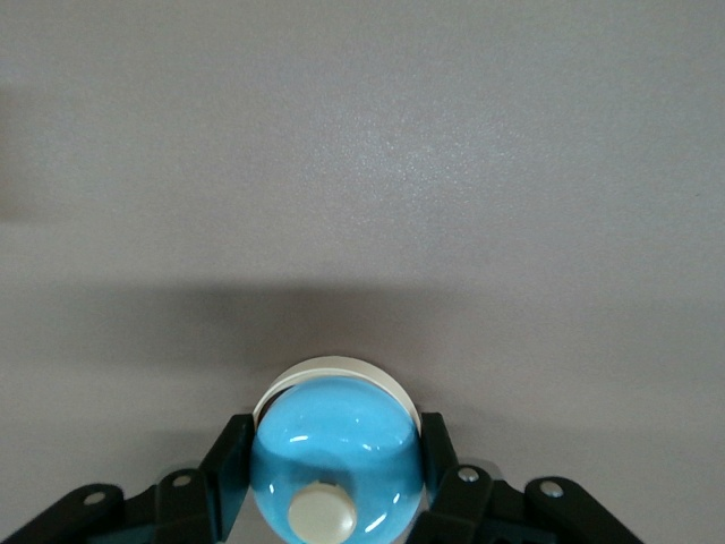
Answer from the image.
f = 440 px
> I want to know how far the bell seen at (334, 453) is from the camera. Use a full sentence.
Along the camera's viewing axis, the bell seen at (334, 453) is 0.125 meters out.
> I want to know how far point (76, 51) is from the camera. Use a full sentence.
Along the camera's viewing axis, point (76, 51) is 0.151 meters out.
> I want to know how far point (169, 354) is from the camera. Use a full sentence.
Along the camera's viewing axis, point (169, 354) is 0.161 meters out.
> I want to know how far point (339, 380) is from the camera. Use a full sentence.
Along the camera's viewing axis, point (339, 380) is 0.138 meters out.
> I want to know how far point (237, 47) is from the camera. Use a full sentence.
Along the camera's viewing axis, point (237, 47) is 0.151 meters out.
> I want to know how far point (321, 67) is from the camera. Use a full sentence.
Along the camera's viewing axis, point (321, 67) is 0.152 meters out.
